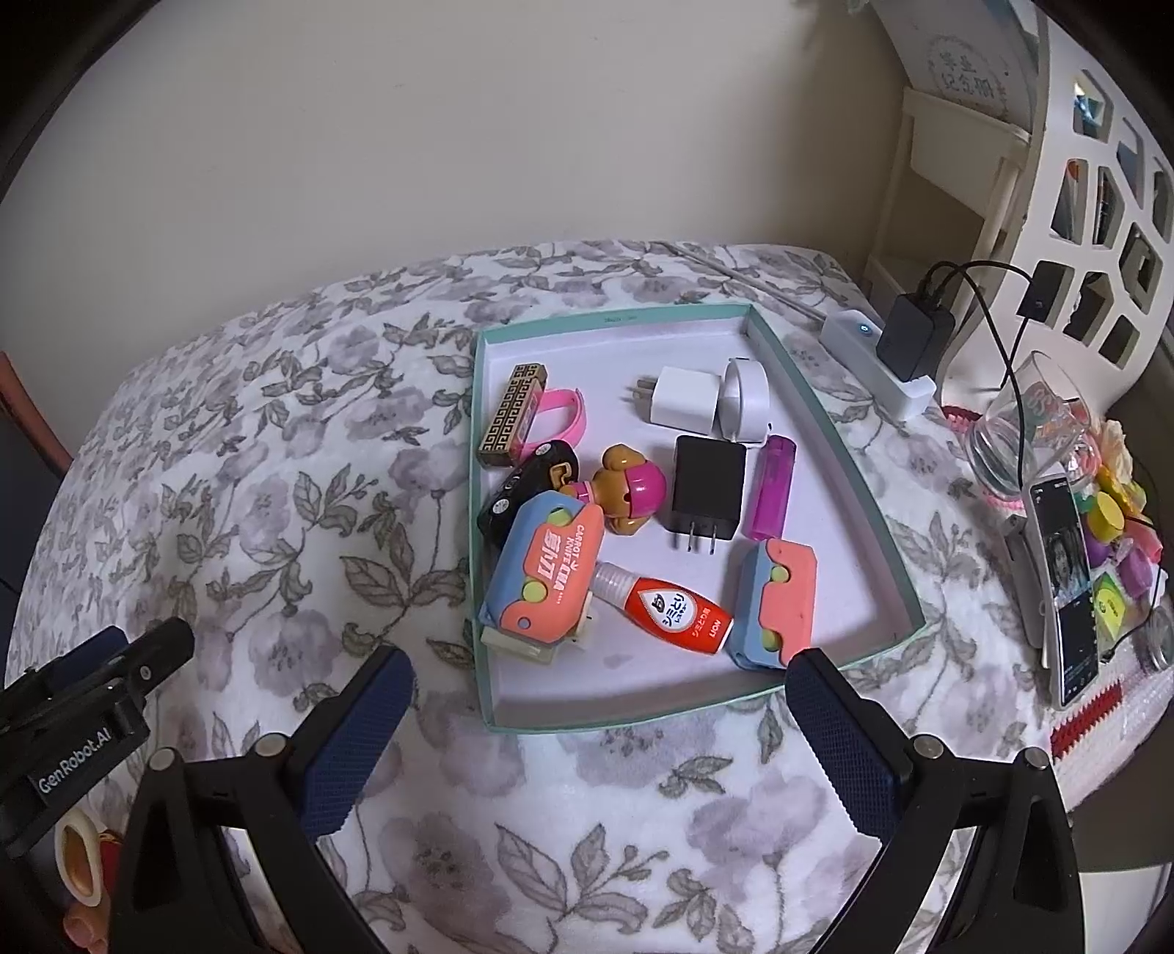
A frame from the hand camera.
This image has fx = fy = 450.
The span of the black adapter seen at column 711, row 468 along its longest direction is 57 mm.
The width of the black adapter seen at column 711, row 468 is 38 mm.
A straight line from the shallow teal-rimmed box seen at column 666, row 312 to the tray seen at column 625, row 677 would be 281 mm long.
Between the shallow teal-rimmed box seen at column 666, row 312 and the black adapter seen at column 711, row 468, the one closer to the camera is the black adapter.
